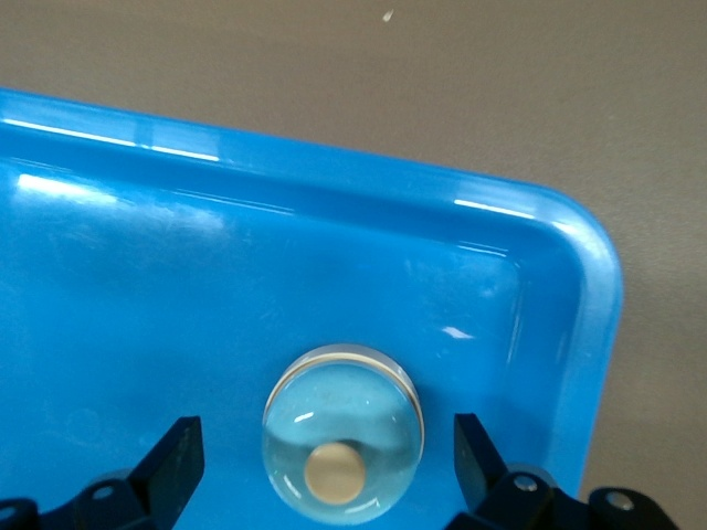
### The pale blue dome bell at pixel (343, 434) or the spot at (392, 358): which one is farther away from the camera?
the spot at (392, 358)

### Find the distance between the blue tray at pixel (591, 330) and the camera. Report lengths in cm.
14.3 centimeters

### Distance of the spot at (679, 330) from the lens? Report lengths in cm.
17.1 centimeters

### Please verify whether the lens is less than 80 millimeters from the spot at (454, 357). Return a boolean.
false

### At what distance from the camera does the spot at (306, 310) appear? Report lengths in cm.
17.7 centimeters

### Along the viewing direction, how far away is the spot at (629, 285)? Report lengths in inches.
6.7 inches

